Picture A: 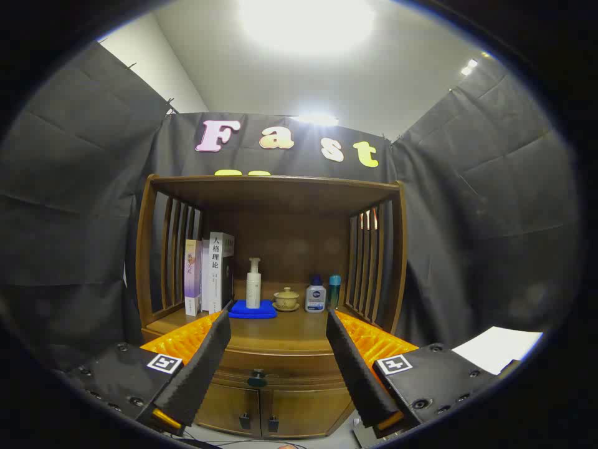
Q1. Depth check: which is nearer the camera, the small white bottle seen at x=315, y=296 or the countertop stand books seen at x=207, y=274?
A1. The countertop stand books.

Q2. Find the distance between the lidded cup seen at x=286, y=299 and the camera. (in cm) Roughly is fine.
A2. Approximately 57 cm.

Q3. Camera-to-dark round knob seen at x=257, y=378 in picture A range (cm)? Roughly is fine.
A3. Approximately 29 cm.

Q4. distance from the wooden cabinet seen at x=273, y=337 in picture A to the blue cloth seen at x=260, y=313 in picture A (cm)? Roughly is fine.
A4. Approximately 12 cm.

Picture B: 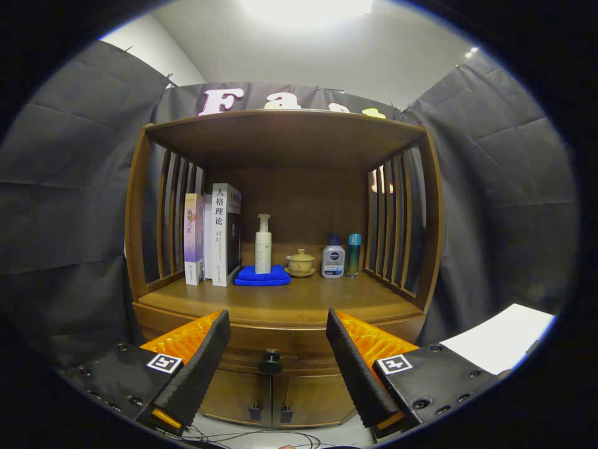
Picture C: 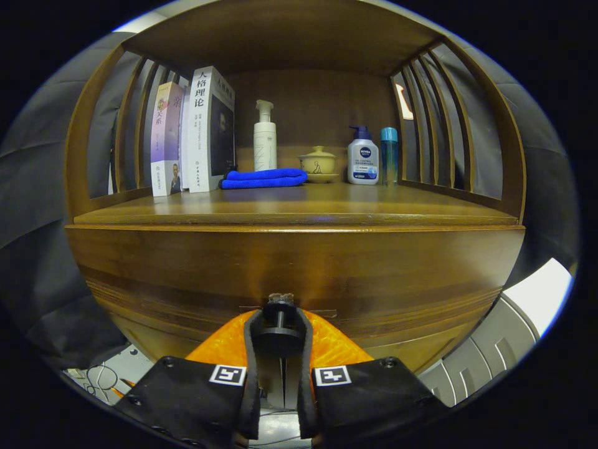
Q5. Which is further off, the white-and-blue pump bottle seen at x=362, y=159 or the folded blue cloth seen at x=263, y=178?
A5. The white-and-blue pump bottle.

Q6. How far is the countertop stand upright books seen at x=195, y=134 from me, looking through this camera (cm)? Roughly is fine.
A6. Approximately 25 cm.

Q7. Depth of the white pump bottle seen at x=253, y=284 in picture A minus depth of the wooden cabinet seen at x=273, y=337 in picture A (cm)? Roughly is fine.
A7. Approximately 17 cm.

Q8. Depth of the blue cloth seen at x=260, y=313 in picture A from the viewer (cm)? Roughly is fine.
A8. Approximately 50 cm.

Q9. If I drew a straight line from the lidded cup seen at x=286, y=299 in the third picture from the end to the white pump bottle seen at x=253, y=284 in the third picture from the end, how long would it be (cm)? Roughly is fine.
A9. Approximately 11 cm.

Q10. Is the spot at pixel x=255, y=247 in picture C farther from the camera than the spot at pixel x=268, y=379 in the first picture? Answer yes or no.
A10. No.

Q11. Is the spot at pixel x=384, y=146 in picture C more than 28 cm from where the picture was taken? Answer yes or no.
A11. Yes.

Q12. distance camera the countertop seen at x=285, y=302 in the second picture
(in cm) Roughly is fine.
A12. Approximately 36 cm.

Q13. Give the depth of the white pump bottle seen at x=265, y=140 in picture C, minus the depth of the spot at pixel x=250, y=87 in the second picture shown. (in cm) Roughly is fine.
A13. -80 cm.

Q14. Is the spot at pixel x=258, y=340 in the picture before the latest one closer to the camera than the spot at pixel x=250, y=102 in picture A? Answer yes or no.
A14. Yes.

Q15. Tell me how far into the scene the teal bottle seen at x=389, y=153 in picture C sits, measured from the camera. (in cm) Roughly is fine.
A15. Approximately 36 cm.

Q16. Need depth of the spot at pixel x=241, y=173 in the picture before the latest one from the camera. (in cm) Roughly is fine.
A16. Approximately 62 cm.

